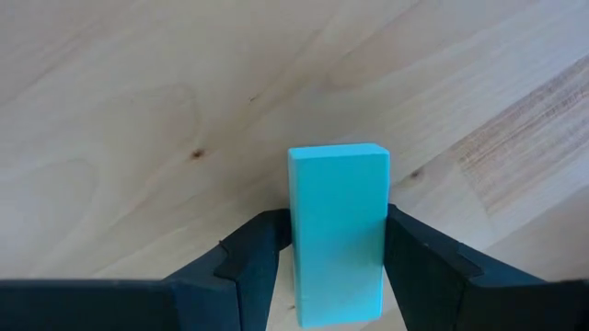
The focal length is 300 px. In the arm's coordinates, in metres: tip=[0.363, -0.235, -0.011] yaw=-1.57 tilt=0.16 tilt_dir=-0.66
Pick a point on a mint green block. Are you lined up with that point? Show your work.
Mint green block: pixel (338, 233)
Spot straight below the gripper: (324, 220)
Offset right in the image ~ 0.000 m
Offset up in the image ~ 0.004 m
Image right, in the arm's axes = (cos(yaw), sin(yaw)) = (cos(-1.57), sin(-1.57)) = (0.001, -1.000)
Image up, in the arm's axes = (-sin(yaw), cos(yaw)) = (1.000, 0.001)
Move = offset right * image right + offset up * image up = 0.000 * (0.001, -1.000) + 0.004 * (1.000, 0.001) = (0.004, 0.000) m
Goal = tip + move = (0.363, -0.235) + (0.004, 0.000) = (0.367, -0.235) m
Distance to move = sqrt(0.004**2 + 0.000**2) = 0.004 m
Lined up (within 0.02 m)? 0.004 < 0.02, so yes
